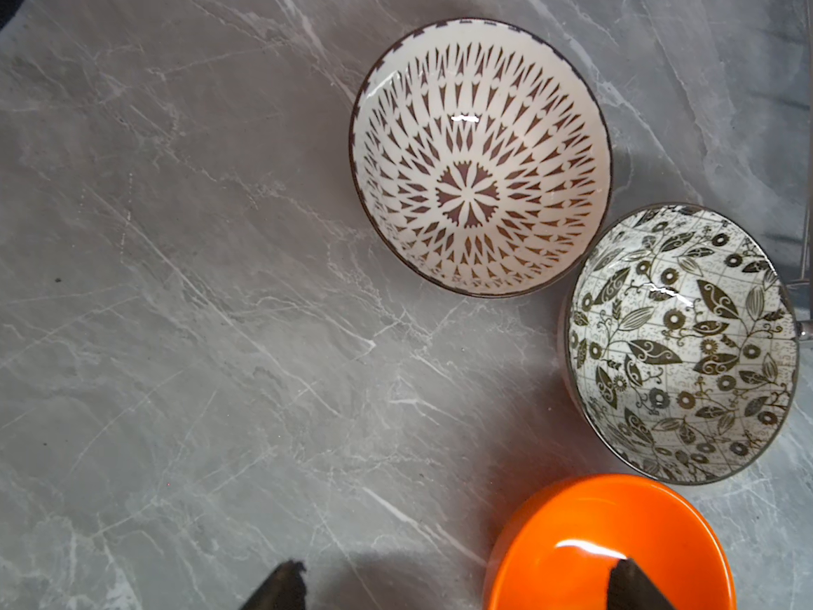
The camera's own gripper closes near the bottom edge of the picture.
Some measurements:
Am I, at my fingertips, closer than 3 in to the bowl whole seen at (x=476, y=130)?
no
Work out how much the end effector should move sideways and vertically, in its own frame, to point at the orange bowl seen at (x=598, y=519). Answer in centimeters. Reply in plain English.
In the end effector's frame, pointing the fingers straight at the orange bowl seen at (x=598, y=519) calls for a shift of 6 cm to the right and 9 cm down.
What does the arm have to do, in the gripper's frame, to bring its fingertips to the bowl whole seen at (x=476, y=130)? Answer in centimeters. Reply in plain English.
Measured from the fingertips in the gripper's frame, the bowl whole seen at (x=476, y=130) lies 1 cm to the right, 6 cm up and 19 cm forward.
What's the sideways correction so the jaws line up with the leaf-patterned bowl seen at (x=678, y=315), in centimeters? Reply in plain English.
Laterally, the leaf-patterned bowl seen at (x=678, y=315) lies away from the gripper tips by 12 cm to the right.
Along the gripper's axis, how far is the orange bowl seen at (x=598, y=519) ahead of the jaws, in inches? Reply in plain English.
The approach-axis offset between the TCP and the orange bowl seen at (x=598, y=519) is 4 in.
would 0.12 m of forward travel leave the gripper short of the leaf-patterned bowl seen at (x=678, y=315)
yes
